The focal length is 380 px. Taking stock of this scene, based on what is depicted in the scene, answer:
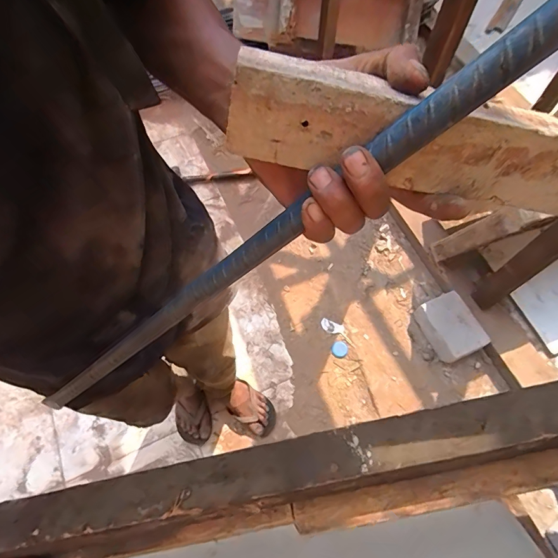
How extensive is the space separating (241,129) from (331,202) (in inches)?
2.77

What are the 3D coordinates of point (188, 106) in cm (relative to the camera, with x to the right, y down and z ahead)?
(-42.1, -80.0, 175.8)

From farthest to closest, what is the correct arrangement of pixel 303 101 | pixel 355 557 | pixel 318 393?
pixel 318 393, pixel 355 557, pixel 303 101

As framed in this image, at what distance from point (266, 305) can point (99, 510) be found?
1.011 m

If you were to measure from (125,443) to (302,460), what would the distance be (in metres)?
1.023

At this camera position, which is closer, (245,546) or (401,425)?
(401,425)

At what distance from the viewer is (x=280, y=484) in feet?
1.168

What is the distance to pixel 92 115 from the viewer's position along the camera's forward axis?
0.246 m

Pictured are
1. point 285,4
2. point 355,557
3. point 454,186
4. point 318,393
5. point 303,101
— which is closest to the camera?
point 303,101

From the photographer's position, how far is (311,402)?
122.3 cm

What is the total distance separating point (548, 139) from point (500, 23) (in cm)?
229.9

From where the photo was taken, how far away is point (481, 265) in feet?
4.593

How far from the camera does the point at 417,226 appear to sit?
4.495 feet

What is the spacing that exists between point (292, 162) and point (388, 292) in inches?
47.53

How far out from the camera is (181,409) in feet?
3.887

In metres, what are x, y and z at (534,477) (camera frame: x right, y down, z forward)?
(0.250, 0.194, 0.371)

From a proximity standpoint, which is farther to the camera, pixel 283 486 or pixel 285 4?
pixel 285 4

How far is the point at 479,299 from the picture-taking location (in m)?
1.280

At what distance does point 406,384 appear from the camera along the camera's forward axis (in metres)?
1.216

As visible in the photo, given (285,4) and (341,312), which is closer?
(341,312)

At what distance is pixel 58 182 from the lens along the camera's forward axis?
0.863 feet

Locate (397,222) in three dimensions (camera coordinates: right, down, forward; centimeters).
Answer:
(45.5, -21.7, 145.4)

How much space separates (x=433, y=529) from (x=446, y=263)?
82.6 centimetres
